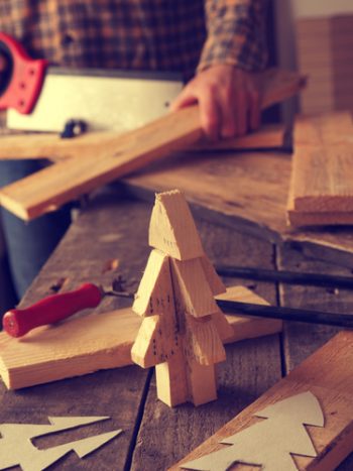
**Question:** What is the depth value of the saw blade in meters? Answer in JSON.
**Answer:** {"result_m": 1.60}

**Question:** Pixel (127, 22): less than 3 m from camera? Answer in JSON.
**Answer:** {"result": true}

**Question:** Identify the one closer to the camera: pixel (132, 50) or pixel (70, 301). Answer in JSON.
**Answer:** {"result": "pixel (70, 301)"}

**Question:** Measure the straight-line distance from the saw blade seen at (98, 100) to pixel (132, 50). Answer in meters. Answer in JSON.
**Answer:** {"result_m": 0.17}

